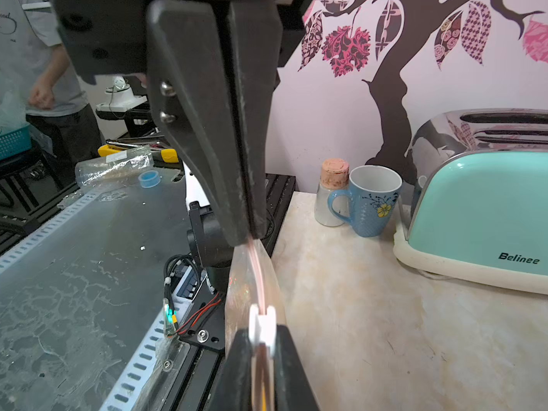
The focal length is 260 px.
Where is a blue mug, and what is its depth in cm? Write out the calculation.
Position in the image: (376, 182)
Edge pixels: (349, 180), (390, 214)
Span in the image = sqrt((390 - 349)^2 + (214 - 180)^2) = 53 px
Real span: about 8.5 cm
Distance = focal length * real span / span in the image = 260 * 8.5 / 53 = 41.7 cm
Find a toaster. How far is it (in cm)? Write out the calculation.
Position in the image: (523, 216)
Edge pixels: (512, 288), (539, 110)
Span in the image = sqrt((539 - 512)^2 + (288 - 110)^2) = 180 px
Real span: about 23.4 cm
Distance = focal length * real span / span in the image = 260 * 23.4 / 180 = 33.8 cm
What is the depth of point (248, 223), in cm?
10.2
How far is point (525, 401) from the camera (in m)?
0.273
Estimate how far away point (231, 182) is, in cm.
9.5
